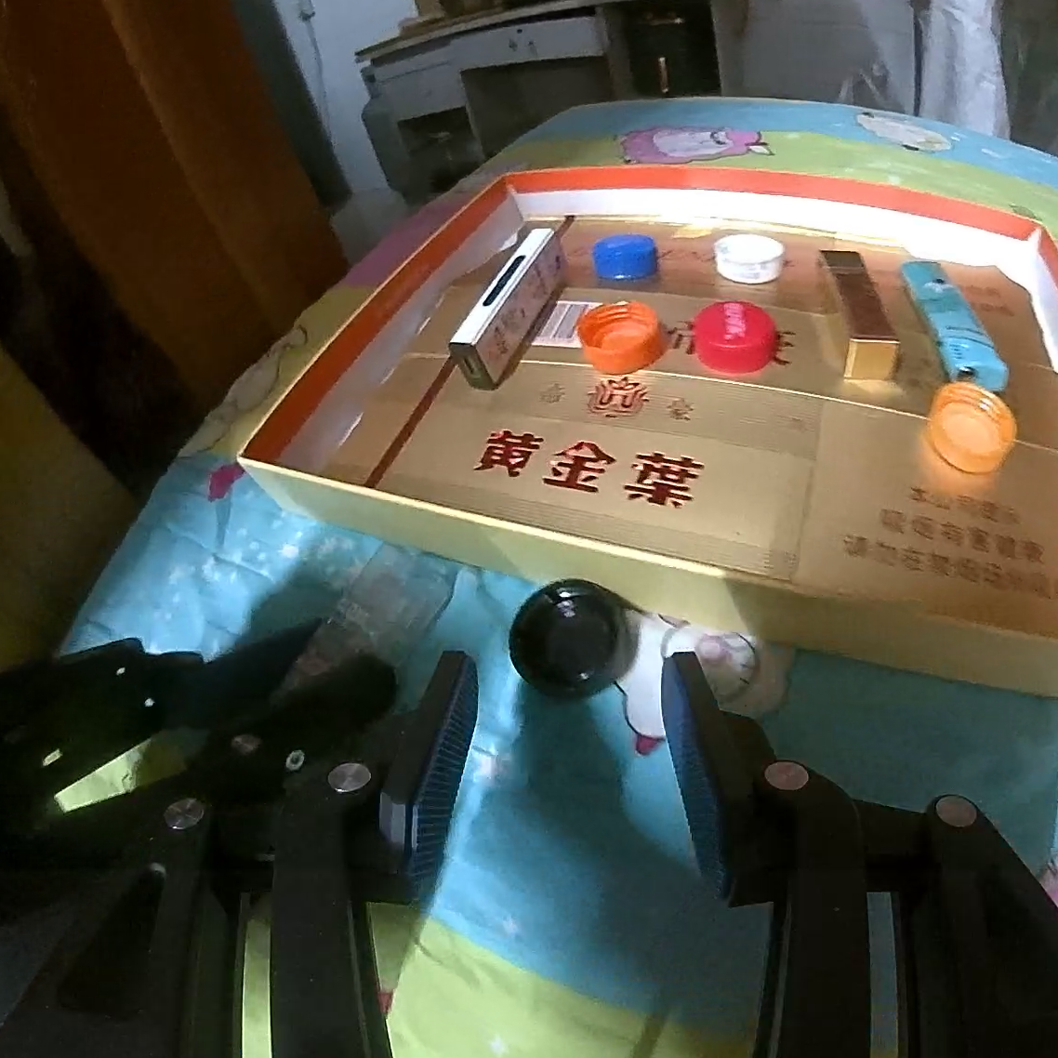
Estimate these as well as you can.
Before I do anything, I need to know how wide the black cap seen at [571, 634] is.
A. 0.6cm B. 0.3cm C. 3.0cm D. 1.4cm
C
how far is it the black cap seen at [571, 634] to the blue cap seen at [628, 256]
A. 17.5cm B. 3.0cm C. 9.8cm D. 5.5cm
A
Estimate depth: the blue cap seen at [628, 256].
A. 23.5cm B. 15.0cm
A
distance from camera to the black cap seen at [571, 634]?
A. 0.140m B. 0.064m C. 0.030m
A
